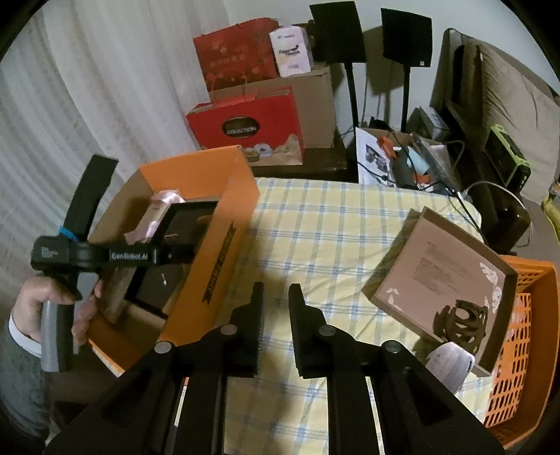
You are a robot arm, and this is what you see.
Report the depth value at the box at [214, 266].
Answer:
21 cm
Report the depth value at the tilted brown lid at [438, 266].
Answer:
21 cm
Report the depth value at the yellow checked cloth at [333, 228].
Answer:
28 cm
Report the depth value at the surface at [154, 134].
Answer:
43 cm
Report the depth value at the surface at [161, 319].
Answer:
25 cm
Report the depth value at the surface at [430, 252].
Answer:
22 cm
